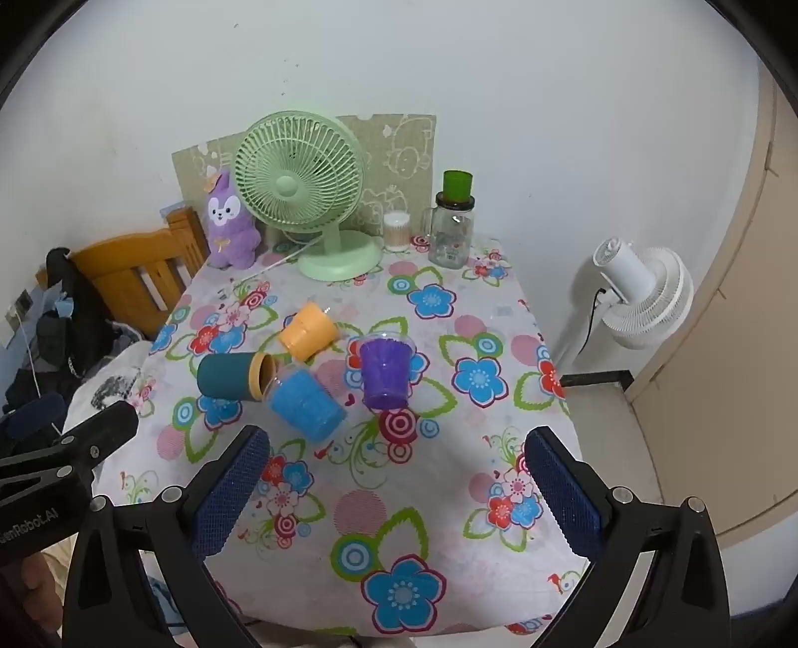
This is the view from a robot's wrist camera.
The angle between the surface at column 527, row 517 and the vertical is 90 deg.
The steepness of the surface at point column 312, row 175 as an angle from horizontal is 87 deg.
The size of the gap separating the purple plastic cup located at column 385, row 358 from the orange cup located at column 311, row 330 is 0.063 m.
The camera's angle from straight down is 45 deg.
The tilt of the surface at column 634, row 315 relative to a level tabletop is 61 deg.
